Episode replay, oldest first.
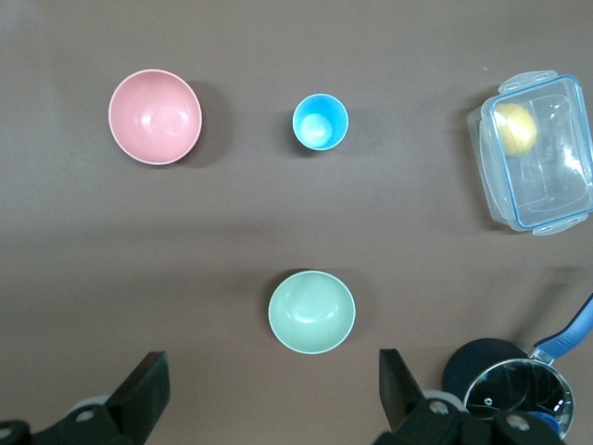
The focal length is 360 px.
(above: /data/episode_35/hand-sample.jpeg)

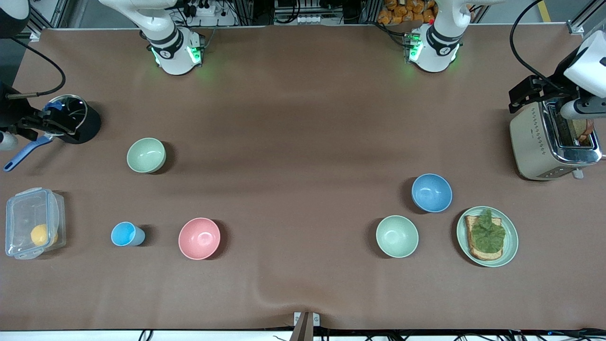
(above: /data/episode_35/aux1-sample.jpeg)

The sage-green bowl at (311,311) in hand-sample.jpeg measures 143 millimeters across.
